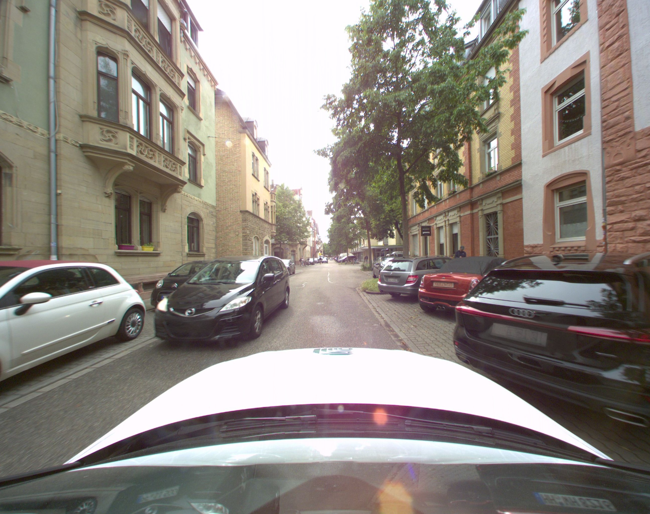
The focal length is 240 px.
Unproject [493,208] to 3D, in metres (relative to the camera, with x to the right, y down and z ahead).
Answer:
(8.06, -2.28, 11.96)

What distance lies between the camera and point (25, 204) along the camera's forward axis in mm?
5569

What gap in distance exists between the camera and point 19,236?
5.44 m

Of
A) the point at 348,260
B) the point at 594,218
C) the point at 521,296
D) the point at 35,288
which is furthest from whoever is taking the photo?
the point at 348,260

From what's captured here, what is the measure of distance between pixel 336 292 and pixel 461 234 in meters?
9.18

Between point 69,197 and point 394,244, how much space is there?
4549cm

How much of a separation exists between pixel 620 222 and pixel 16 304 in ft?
39.8

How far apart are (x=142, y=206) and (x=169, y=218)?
3.37 feet

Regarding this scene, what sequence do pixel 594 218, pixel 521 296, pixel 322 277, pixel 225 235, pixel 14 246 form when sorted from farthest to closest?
1. pixel 225 235
2. pixel 322 277
3. pixel 594 218
4. pixel 14 246
5. pixel 521 296

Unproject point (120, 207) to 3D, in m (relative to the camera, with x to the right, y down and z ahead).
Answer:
(-7.06, -1.60, 8.20)

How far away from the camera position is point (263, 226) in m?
25.3

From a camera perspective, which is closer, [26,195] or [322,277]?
[26,195]

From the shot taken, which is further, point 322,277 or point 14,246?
point 322,277

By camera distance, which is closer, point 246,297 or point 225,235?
point 246,297

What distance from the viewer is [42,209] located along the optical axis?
590cm

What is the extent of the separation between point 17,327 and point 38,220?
484 cm

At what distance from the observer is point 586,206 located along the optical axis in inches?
301

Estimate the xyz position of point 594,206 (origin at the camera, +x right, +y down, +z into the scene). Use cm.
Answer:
(803, -146, 736)

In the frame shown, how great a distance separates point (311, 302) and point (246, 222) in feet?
46.9

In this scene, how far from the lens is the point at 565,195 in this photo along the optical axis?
8.93 m

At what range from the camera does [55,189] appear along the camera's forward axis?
240 inches

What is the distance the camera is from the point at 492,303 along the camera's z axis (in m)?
2.44

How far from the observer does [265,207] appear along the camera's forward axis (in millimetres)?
26214
